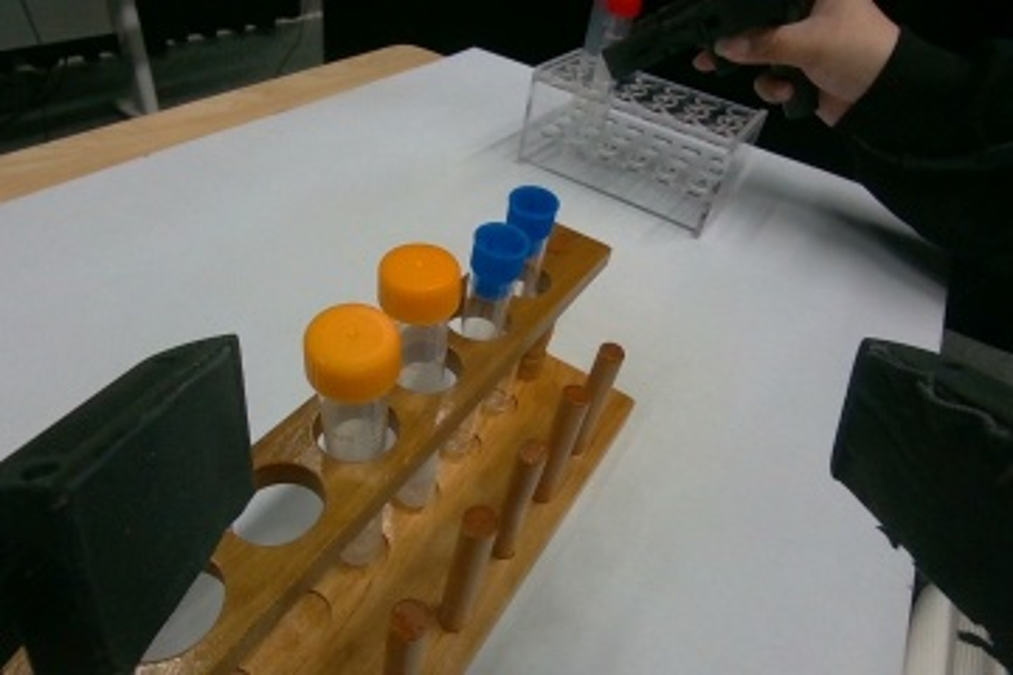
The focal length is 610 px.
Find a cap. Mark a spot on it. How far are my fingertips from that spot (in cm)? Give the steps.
Where the fingertips would meet: pixel (536, 378), depth: about 11.4 cm
Cap: pixel (353, 341), depth: about 13.2 cm
Ahead = object depth - fingertip depth = 13.2 - 11.4 = 1.8 cm
Right of the fingertips: about -3.8 cm
Down from the fingertips: about -0.7 cm
Total distance = sqrt(ahead^2 + right^2 + down^2) = sqrt(1.8^2 + (-3.8)^2 + (-0.7)^2) = 4.3 cm
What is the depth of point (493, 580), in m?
0.210
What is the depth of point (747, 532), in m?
0.256
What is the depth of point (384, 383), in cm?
13.9
